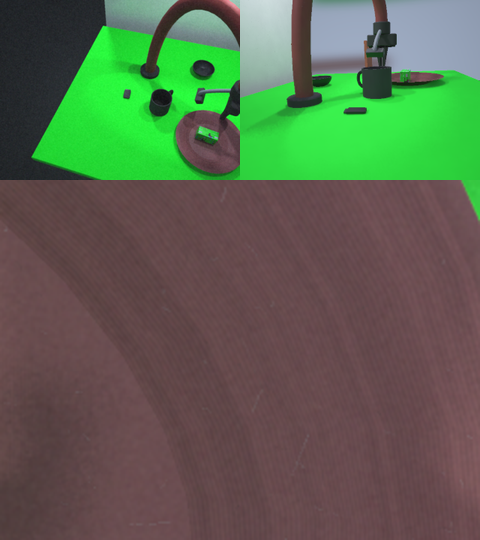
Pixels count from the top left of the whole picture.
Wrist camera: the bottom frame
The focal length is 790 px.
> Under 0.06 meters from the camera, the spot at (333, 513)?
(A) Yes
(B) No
B
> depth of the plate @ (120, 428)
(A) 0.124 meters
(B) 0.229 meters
A
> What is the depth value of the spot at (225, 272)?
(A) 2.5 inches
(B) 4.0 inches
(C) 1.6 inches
B
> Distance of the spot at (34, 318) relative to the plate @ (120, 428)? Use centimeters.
1.9 centimeters
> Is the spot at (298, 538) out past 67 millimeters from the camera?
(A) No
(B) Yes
B
